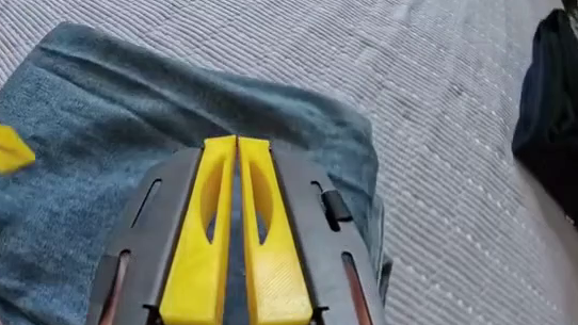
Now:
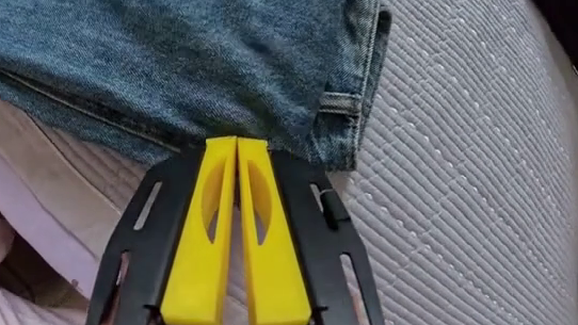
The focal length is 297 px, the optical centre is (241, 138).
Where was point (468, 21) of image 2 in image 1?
[464, 228]
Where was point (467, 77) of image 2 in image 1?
[462, 287]
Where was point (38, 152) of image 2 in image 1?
out of view
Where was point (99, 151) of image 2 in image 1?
out of view
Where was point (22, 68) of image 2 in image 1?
out of view
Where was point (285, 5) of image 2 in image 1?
hidden
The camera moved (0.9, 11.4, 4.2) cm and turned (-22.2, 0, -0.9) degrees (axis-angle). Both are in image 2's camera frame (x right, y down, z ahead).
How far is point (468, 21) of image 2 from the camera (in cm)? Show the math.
Same point in image 1: (464, 228)
Lens distortion: too large to triangulate
Estimated depth ≈ 24.0 cm
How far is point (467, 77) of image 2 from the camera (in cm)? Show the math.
Same point in image 1: (462, 287)
Lens distortion: too large to triangulate
Estimated depth ≈ 23.2 cm
